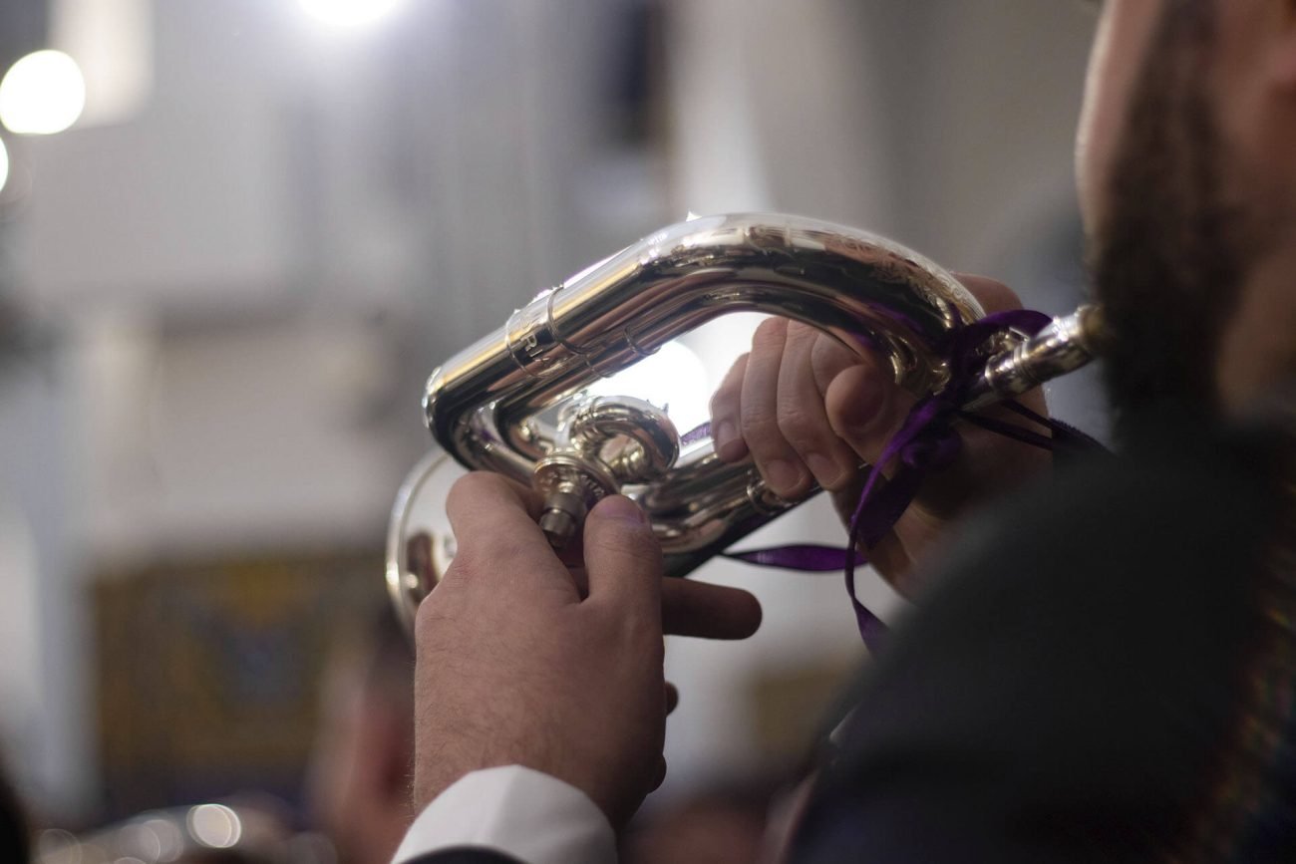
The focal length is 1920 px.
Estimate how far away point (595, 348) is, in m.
0.837
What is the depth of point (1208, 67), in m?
0.834
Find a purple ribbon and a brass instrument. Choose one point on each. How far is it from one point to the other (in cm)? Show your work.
Purple ribbon: at (923, 457), depth ≈ 85.0 cm
Brass instrument: at (656, 307), depth ≈ 82.0 cm
Gap in the image plane ≈ 13.5 cm
Depth gap = 85.0 - 82.0 = 3.0 cm
Straight-line distance = √(gap in the image plane² + depth gap²) = √(13.5² + 3.0²) = 13.8 cm
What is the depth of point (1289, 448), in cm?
65.0
